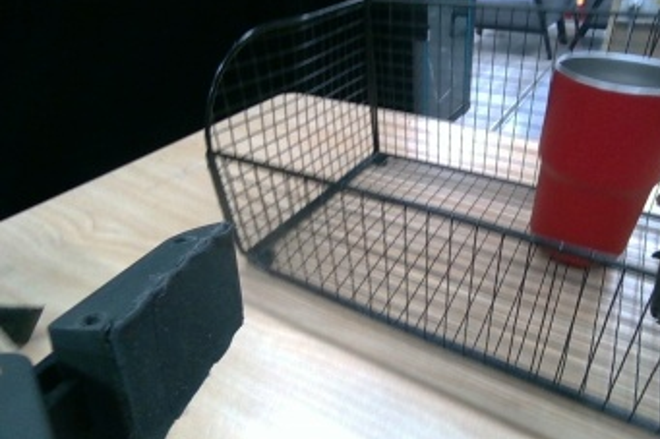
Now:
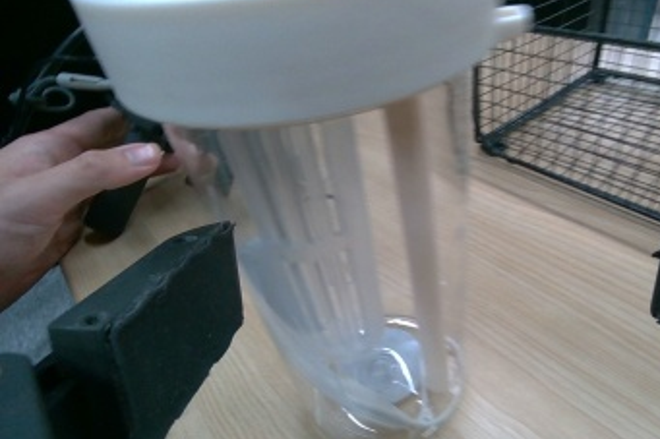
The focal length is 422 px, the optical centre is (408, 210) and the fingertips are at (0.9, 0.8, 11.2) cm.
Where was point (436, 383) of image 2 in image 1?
out of view
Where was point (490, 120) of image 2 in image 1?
[262, 220]
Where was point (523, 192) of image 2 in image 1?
[283, 311]
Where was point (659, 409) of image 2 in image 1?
out of view
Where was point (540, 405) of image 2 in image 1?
out of view
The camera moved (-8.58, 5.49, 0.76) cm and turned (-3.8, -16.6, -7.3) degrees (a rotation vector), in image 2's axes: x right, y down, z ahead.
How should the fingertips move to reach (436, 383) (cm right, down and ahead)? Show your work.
Match in image 1: out of view, so can't triangulate
Estimated depth ≈ 17.8 cm
Right of the camera = (x - centre x) × depth / focal length = (436 - 408) × 17.8 / 422 = 1.2 cm
Down from the camera = (y - centre y) × depth / focal length = (383 - 210) × 17.8 / 422 = 7.3 cm
Offset = (right, down, depth) - fingertips = (1.2, 7.3, 17.8) - (0.9, 0.8, 11.2) = (0.3, 6.5, 6.6) cm
Between the fingers? no
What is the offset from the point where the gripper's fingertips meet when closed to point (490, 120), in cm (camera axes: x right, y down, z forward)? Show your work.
Match in image 1: (262, 220)
Lens distortion: small
Without the rotation = (262, 220) rotated by (3.8, 16.6, 7.3) degrees = (391, 182)
Disparity in x = 391 - 490 = -99 px
Pixels from centre = 391 - 408 = -17 px
Depth = (focal length × move right - pixels from centre × move ahead) / disparity = (422 × (-8.58) - (-17) × 0.76) / (-99) = (-3620.76 - (-12.92)) / (-99) = -3607.84 / (-99) = 36.4 cm
Right of the camera = (x - centre x) × depth / focal length = (490 - 408) × 36.4 / 422 = 7.1 cm
Down from the camera = (y - centre y) × depth / focal length = (120 - 210) × 36.4 / 422 = -7.8 cm
Offset = (right, down, depth) - fingertips = (7.1, -7.8, 36.4) - (0.9, 0.8, 11.2) = (6.2, -8.6, 25.2) cm
Between the fingers? no
